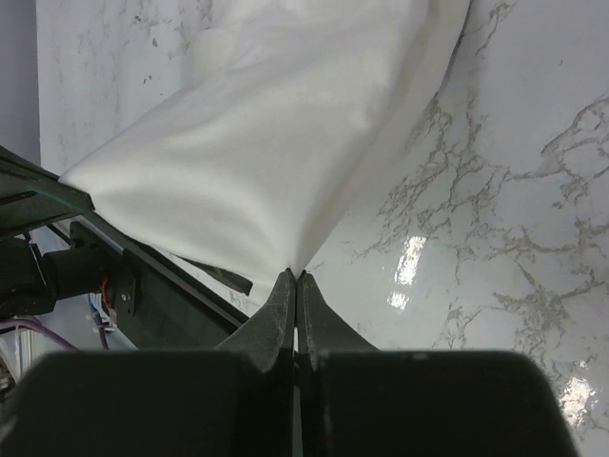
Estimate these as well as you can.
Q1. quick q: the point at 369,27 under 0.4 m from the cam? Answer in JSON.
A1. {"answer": true}

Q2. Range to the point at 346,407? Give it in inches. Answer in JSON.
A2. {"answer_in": 1.2}

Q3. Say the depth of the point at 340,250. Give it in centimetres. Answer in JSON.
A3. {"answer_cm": 26.3}

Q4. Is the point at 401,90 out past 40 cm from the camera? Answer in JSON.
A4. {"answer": false}

